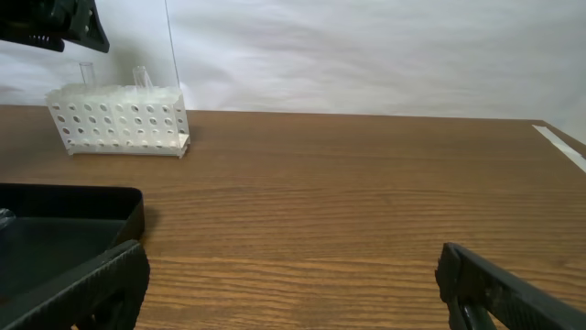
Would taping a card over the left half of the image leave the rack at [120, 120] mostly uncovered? No
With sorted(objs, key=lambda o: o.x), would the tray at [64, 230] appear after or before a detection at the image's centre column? Before
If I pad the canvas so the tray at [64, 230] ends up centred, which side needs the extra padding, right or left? Left
